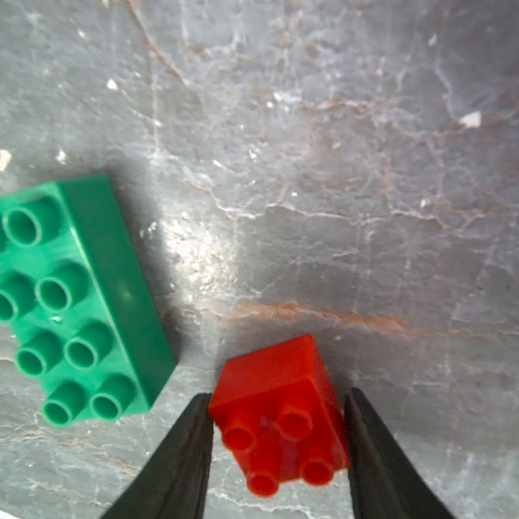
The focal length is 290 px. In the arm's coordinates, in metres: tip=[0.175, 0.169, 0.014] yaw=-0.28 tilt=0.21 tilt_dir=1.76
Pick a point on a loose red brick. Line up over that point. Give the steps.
Loose red brick: pixel (278, 427)
Where the gripper would land: (277, 419)
Gap right in the image ≈ 0.001 m
Gap up in the image ≈ 0.013 m (measured parallel to the ground, though from here the point appears below the landing spot)
Image right, in the arm's axes = (cos(yaw), sin(yaw)) = (cos(-0.28), sin(-0.28)) = (0.961, -0.276)
Image up, in the arm's axes = (-sin(yaw), cos(yaw)) = (0.276, 0.961)
Move = gap right × image right + gap up × image up = 0.001 × (0.961, -0.276) + 0.013 × (0.276, 0.961) = (0.005, 0.012) m
Goal = tip + move = (0.175, 0.169) + (0.005, 0.012) = (0.180, 0.181) m
Distance to move = √(0.005² + 0.012²) = 0.013 m
Already lined up (within 0.02 m)? 0.013 < 0.02, so yes
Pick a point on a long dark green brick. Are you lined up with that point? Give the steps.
Long dark green brick: pixel (65, 296)
Where the gripper would land: (277, 419)
Gap right in the image ≈ -0.054 m
Gap up in the image ≈ 0.044 m
Image right, in the arm's axes = (cos(yaw), sin(yaw)) = (cos(-0.28), sin(-0.28)) = (0.961, -0.276)
Image up, in the arm's axes = (-sin(yaw), cos(yaw)) = (0.276, 0.961)
Move = gap right × image right + gap up × image up = -0.054 × (0.961, -0.276) + 0.044 × (0.276, 0.961) = (-0.040, 0.057) m
Goal = tip + move = (0.175, 0.169) + (-0.040, 0.057) = (0.135, 0.226) m
Distance to move = √((-0.040)² + 0.057²) = 0.070 m
Lined up (within 0.02 m)? 0.070 ≥ 0.02, so no
